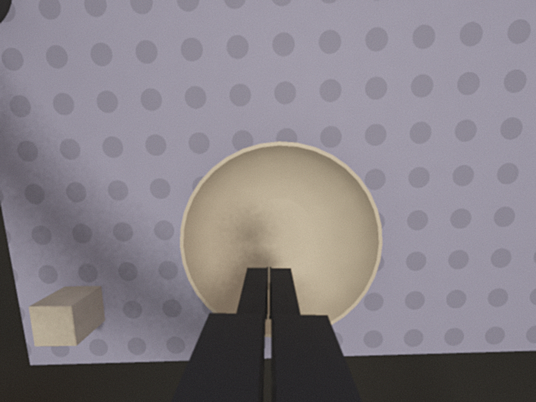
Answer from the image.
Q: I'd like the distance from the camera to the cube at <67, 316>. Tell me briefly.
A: Estimated at 0.230 metres.
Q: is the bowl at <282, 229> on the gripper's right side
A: yes
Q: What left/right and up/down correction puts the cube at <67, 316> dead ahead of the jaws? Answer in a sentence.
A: Slide 0.195 metres left and 0.068 metres down.
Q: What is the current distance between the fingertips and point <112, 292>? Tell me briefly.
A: Close to 0.220 metres.
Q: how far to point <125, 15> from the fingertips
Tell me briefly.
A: My estimate: 0.287 metres.
